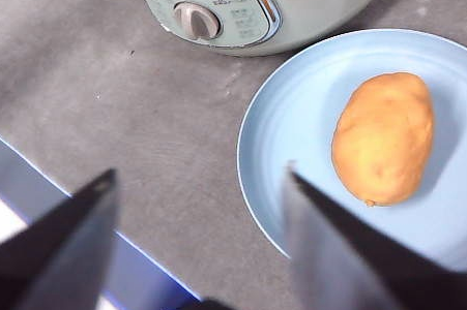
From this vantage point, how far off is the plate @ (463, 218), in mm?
308 millimetres

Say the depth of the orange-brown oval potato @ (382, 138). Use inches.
11.6 inches

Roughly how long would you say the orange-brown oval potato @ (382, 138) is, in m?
0.091 metres

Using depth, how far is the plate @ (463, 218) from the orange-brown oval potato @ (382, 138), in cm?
7.9 centimetres

